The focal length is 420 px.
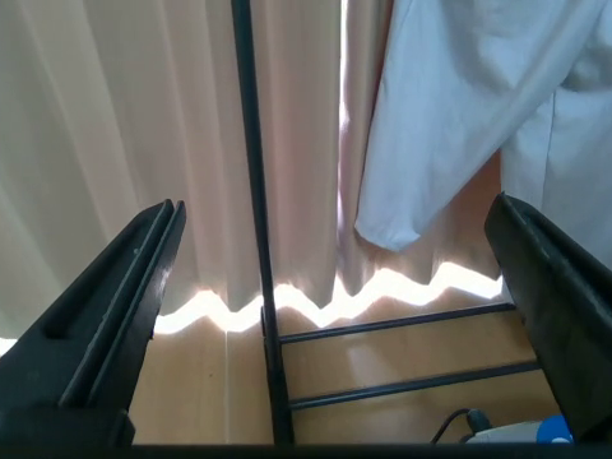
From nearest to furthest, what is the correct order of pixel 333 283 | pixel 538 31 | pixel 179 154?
pixel 538 31 < pixel 179 154 < pixel 333 283

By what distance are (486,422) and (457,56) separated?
62.3 cm

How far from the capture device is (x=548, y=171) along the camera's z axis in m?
0.642

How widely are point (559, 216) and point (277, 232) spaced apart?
539 millimetres

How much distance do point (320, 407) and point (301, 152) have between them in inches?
20.06

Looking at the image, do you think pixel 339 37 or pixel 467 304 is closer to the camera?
pixel 339 37

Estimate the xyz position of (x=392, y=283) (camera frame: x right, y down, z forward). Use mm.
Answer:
(216, 135, 1043)

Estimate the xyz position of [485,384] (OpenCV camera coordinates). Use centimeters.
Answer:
(37.1, 32.0, 85.4)

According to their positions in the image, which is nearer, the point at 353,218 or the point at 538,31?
the point at 538,31

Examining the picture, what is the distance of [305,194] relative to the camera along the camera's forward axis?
851mm

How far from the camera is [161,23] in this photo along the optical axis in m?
0.634

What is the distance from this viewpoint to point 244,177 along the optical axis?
807mm

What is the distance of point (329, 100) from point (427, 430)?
644 mm

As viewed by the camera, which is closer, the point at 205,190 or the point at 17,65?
the point at 17,65

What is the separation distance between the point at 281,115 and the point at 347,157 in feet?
0.487

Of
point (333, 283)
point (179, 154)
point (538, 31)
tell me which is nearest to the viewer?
point (538, 31)

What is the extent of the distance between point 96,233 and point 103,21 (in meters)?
0.426

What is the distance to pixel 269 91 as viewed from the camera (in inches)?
29.34

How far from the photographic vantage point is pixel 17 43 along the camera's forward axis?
2.049 feet

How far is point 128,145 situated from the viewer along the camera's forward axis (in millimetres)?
715

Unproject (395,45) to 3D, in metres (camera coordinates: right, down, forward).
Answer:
(0.145, -0.298, 0.665)

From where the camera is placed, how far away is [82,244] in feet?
2.790

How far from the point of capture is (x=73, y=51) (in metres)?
0.618
